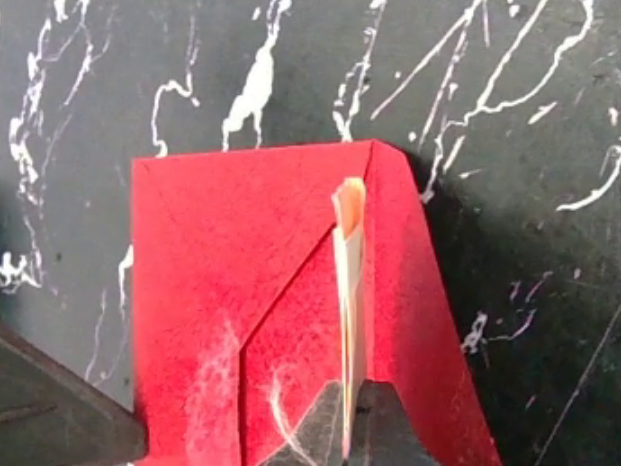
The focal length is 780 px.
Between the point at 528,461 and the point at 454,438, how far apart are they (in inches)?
0.69

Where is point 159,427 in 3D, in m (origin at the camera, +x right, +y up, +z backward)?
(-0.048, -0.062, -0.251)

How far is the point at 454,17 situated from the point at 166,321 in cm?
12.4

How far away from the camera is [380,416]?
0.118 m

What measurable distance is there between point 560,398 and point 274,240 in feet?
0.298

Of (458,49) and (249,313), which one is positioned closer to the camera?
(458,49)

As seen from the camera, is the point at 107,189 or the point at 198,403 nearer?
the point at 198,403

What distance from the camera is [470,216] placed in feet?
0.588

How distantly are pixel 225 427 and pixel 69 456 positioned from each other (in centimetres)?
5.1

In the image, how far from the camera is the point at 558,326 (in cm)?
16.3

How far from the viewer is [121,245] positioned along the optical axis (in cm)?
28.7

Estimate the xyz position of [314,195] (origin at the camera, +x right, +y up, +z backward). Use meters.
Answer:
(0.002, 0.010, -0.207)

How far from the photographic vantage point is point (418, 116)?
0.191 meters

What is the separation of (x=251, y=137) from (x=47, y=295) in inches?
5.42

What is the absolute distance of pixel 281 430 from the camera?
22.2 cm

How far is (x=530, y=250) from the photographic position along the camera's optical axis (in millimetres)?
168

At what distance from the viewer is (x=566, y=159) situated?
16.2cm

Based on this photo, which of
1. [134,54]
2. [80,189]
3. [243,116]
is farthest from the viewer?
[80,189]

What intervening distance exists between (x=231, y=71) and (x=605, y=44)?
119 mm

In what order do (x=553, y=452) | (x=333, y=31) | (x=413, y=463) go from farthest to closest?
(x=333, y=31)
(x=553, y=452)
(x=413, y=463)

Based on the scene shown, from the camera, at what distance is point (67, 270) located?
0.315 meters

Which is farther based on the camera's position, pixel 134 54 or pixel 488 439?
pixel 134 54

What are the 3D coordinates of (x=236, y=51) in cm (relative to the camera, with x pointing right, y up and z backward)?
(-2.1, 5.3, -23.9)
